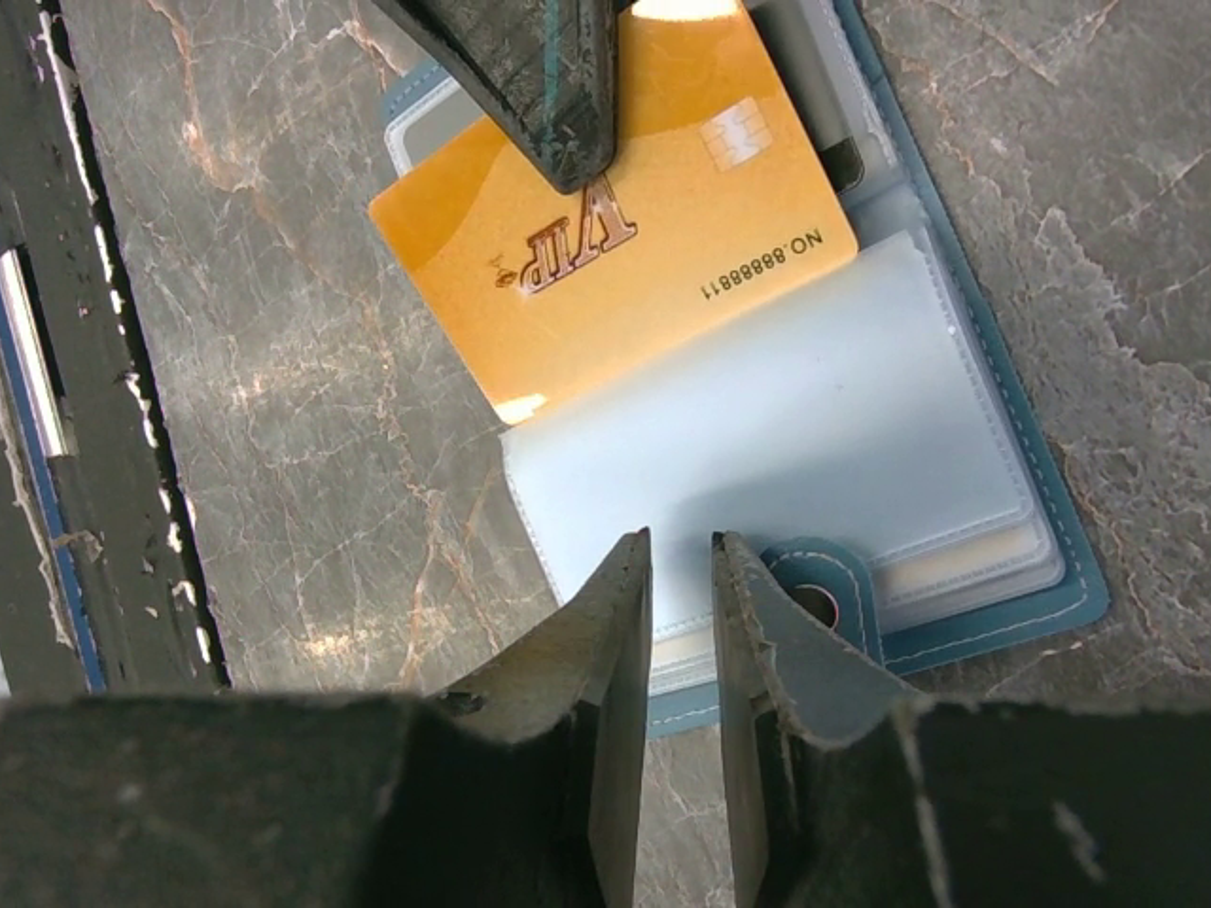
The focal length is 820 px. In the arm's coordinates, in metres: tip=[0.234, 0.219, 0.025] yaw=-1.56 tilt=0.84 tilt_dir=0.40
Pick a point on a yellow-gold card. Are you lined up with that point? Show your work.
Yellow-gold card: pixel (568, 282)
Where the gripper would land, going straight down: (698, 539)
Error right in the image ≈ -0.023 m
Error up in the image ≈ 0.048 m
Image right, in the arm's axes = (cos(yaw), sin(yaw)) = (cos(-1.56), sin(-1.56)) = (0.011, -1.000)
Image up, in the arm's axes = (-sin(yaw), cos(yaw)) = (1.000, 0.011)
Move = error right × image right + error up × image up = -0.023 × (0.011, -1.000) + 0.048 × (1.000, 0.011) = (0.048, 0.024) m
Goal = tip + move = (0.234, 0.219) + (0.048, 0.024) = (0.282, 0.243) m
Distance to move = √(0.048² + 0.024²) = 0.054 m
Lined up (within 0.02 m)? 0.054 ≥ 0.02, so no
